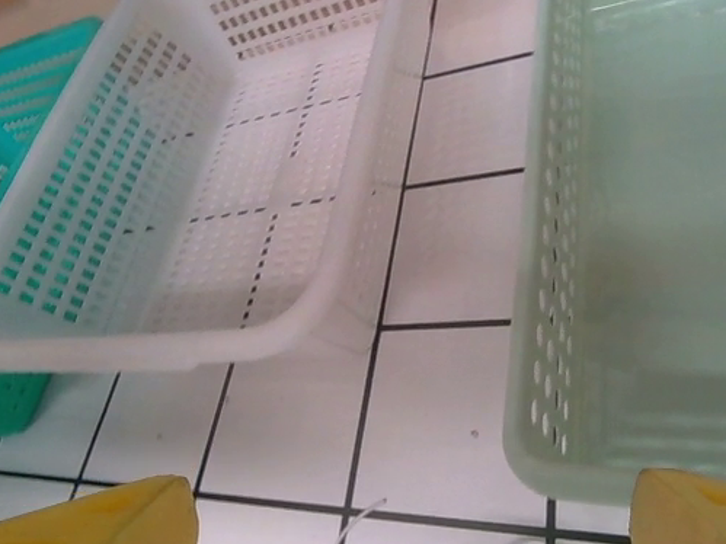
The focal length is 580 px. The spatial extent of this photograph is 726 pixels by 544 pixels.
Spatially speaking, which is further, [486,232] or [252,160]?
[252,160]

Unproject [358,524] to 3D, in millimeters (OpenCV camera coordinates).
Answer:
(-2, 123, 276)

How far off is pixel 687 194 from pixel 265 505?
27.2 cm

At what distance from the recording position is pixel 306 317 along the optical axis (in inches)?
8.57

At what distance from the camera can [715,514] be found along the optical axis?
6.9cm

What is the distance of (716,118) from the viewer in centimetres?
29.4

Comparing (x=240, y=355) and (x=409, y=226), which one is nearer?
(x=240, y=355)

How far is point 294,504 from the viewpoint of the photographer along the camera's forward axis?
29.7cm

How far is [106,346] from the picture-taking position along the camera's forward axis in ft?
0.853

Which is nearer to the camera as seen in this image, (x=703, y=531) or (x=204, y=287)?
(x=703, y=531)

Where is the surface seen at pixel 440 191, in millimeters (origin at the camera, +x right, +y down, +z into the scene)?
(48, -50, 360)

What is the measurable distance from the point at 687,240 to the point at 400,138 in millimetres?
178

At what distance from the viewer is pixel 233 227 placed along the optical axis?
0.427 m

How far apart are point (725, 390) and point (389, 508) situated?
0.524ft

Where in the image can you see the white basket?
(154, 336)

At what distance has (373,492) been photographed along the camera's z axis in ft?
0.921

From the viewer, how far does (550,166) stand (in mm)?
245

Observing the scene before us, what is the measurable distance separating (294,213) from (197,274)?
84 mm
